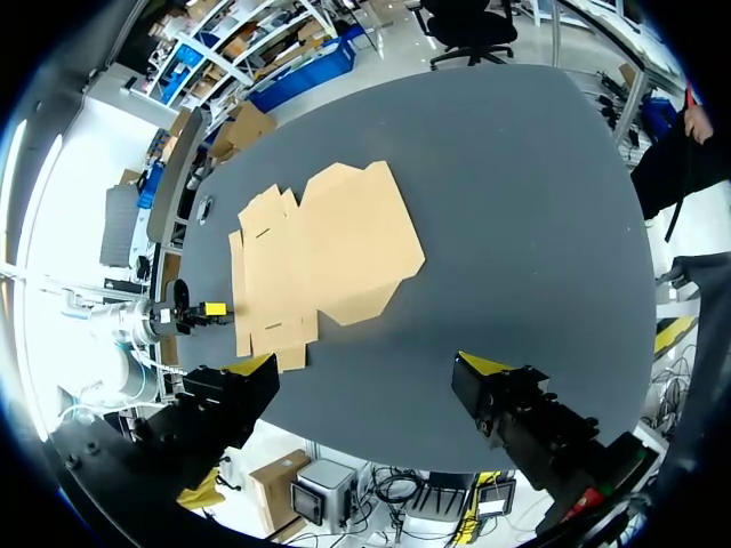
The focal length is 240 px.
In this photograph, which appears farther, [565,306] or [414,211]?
[414,211]

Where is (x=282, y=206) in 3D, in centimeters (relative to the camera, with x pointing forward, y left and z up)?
(44.6, 17.1, 13.7)

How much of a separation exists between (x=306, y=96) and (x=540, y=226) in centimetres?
233.2

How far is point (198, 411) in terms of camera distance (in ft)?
0.167

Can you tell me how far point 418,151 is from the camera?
0.335 metres

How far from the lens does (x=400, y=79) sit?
38.1 centimetres

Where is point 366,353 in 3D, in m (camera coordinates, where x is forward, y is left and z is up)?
(0.320, 0.003, -0.108)

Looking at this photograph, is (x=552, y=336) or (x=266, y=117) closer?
(x=552, y=336)

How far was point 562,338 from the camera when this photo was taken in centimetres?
21.1

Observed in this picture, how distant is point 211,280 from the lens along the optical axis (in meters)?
0.536

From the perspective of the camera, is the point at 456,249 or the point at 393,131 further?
the point at 393,131

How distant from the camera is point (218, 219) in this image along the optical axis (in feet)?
1.883

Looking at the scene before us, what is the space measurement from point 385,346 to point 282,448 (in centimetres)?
159.1

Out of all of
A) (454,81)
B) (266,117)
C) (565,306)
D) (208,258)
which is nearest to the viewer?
(565,306)

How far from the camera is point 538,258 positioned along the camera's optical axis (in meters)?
0.240

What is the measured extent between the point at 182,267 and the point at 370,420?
31.01 inches

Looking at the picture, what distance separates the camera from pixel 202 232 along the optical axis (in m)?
0.617

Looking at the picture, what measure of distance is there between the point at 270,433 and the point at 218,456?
180.5 centimetres

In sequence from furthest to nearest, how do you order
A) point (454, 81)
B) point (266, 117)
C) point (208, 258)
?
point (266, 117) → point (208, 258) → point (454, 81)

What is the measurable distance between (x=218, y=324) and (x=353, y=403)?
14.25 inches

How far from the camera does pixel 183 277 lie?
0.643 meters

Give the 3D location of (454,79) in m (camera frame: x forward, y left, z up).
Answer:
(0.326, -0.165, 0.376)

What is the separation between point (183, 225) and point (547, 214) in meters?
2.535
